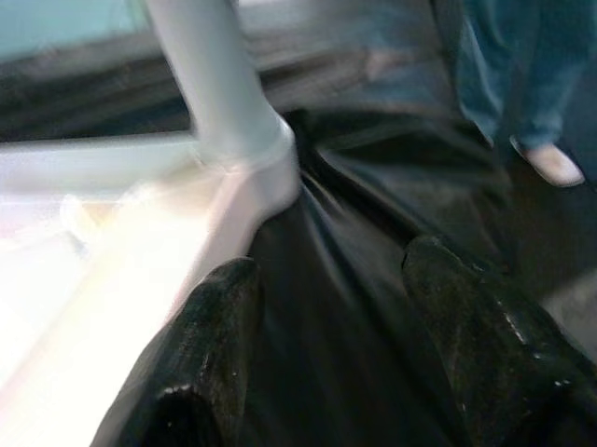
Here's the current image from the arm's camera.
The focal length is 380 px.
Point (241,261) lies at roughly 9.8cm from the camera.
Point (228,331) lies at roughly 7.1cm from the camera.
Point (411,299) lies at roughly 10.3cm from the camera.
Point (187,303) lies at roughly 8.0cm from the camera.
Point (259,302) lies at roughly 10.3cm from the camera.
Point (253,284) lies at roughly 9.4cm from the camera.
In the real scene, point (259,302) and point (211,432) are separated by 4.3cm, point to point.
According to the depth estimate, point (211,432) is 6.2cm from the camera.
